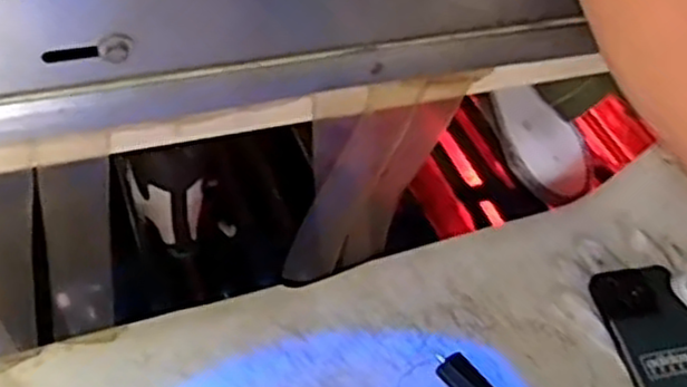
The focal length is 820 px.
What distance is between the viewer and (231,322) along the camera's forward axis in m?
0.70

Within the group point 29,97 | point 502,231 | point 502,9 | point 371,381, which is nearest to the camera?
point 29,97

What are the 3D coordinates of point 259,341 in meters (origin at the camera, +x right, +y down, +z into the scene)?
(-0.071, 0.125, 0.693)

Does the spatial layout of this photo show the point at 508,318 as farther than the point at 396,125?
Yes

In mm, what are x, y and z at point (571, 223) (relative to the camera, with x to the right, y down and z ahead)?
(228, 30, 819)

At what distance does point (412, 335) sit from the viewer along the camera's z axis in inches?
28.20

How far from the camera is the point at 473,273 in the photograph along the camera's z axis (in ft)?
2.50

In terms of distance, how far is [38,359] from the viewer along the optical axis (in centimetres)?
66.7

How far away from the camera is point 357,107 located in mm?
623

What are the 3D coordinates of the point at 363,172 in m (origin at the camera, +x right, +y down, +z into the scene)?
(0.016, -0.017, 0.683)

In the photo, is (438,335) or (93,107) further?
(438,335)

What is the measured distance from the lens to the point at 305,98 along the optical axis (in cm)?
59.9

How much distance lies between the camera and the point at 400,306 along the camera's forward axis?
2.418 feet

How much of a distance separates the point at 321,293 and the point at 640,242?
1.038 ft

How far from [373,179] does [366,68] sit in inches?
4.75

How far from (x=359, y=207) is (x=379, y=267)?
7.3 cm

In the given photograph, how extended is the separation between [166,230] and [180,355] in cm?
14.3

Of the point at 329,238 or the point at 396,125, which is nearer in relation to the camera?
the point at 396,125

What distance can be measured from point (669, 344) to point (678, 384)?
0.139 ft

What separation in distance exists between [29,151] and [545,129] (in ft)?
1.83

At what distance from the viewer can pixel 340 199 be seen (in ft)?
2.29

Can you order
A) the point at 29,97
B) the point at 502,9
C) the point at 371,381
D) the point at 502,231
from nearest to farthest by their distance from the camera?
1. the point at 29,97
2. the point at 502,9
3. the point at 371,381
4. the point at 502,231

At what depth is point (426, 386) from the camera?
683 millimetres
